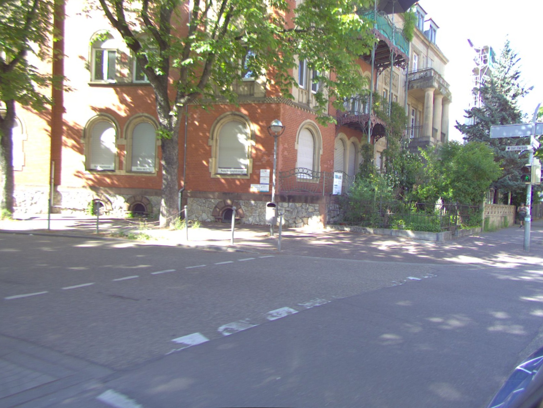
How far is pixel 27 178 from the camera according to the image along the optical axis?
15.3m

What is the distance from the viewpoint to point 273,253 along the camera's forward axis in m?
8.67

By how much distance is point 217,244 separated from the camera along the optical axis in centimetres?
920

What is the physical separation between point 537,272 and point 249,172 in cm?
1003

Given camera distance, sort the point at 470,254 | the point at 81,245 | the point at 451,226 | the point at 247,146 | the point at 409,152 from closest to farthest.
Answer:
the point at 81,245 < the point at 470,254 < the point at 451,226 < the point at 247,146 < the point at 409,152

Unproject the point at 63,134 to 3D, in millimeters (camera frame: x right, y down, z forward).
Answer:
(-9935, -3191, 15618)

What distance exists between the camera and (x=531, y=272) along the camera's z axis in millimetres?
7728

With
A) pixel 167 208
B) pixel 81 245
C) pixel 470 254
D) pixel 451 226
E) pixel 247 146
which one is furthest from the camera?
pixel 247 146

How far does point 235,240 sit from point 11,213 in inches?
366

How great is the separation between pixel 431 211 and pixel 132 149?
14085 millimetres

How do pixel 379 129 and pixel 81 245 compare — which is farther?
pixel 379 129

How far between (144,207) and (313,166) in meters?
8.37

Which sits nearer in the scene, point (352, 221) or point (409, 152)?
point (352, 221)

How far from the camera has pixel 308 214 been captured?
1386cm

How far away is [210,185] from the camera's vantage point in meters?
14.9

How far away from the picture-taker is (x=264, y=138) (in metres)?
14.4

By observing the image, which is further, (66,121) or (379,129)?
(379,129)

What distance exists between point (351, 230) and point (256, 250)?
5.71m

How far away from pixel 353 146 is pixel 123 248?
48.5ft

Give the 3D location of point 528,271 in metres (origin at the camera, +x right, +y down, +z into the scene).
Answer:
(5.77, 1.46, 7.86)

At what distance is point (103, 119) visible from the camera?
15.8 meters

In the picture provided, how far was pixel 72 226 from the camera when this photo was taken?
11.3 metres

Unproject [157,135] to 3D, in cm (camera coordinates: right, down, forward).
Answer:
(-390, -226, 1140)
